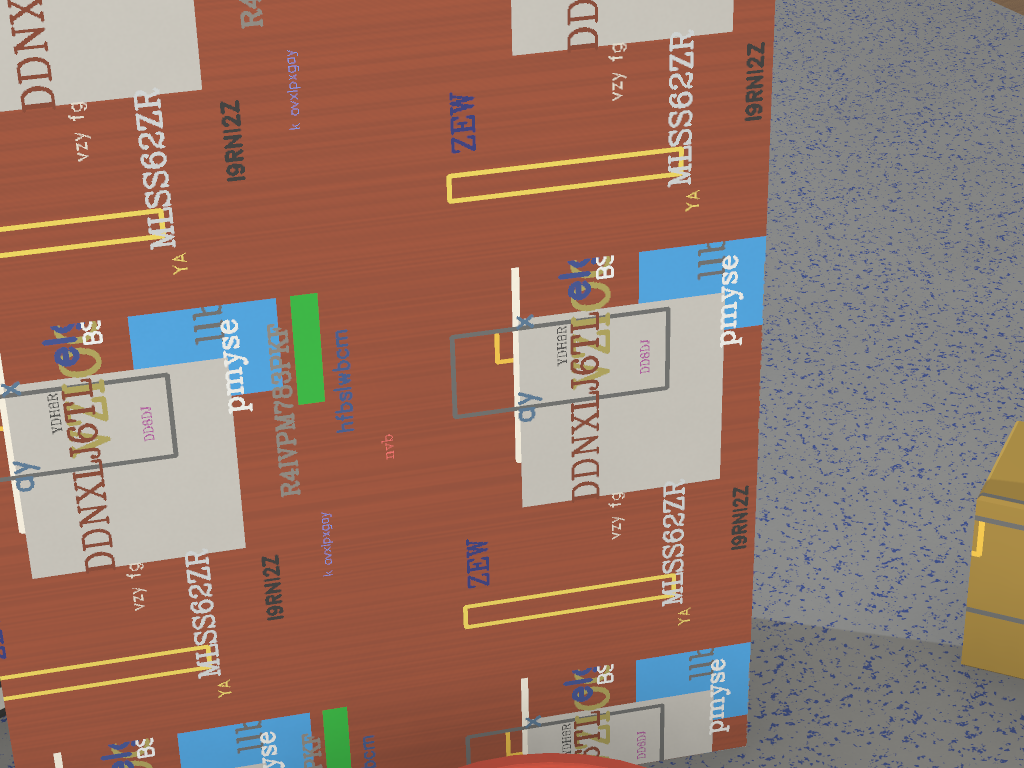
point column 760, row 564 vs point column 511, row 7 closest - Point column 511, row 7
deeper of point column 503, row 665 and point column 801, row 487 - Point column 801, row 487
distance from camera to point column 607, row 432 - 47.3 cm
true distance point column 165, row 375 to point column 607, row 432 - 9.1 cm
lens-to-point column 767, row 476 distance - 62.0 cm
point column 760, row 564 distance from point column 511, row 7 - 20.8 cm
